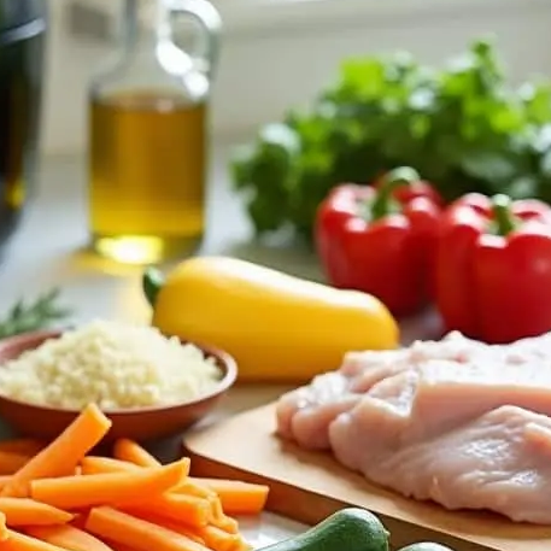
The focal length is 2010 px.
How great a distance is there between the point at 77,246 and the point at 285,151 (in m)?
0.20

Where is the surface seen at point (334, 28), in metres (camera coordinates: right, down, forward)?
(0.06, -0.26, 2.16)

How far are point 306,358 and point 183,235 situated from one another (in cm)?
30

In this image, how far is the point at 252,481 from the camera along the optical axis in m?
1.28

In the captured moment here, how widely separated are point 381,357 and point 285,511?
5.7 inches

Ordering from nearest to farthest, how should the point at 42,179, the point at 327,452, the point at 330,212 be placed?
the point at 327,452, the point at 330,212, the point at 42,179

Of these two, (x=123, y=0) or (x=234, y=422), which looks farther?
(x=123, y=0)

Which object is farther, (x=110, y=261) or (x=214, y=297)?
(x=110, y=261)

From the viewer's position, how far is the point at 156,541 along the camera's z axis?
116 cm

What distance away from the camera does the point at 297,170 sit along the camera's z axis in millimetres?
1759

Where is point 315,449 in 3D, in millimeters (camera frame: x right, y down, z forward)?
(26, 114, 1318)

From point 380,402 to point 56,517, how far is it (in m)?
0.23

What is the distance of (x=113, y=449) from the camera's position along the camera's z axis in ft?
4.29

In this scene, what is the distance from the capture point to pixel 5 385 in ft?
4.41

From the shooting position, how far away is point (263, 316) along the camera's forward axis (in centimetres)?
147

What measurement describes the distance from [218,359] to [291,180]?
380mm

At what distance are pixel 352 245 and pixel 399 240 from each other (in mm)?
39

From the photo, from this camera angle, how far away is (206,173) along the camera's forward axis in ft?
5.85

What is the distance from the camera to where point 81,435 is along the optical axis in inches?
49.2

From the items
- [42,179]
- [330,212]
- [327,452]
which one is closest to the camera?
[327,452]

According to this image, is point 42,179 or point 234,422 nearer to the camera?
point 234,422

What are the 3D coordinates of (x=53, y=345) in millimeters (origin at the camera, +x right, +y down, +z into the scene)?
(-151, 48, 1366)

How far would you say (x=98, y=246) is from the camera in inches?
69.2
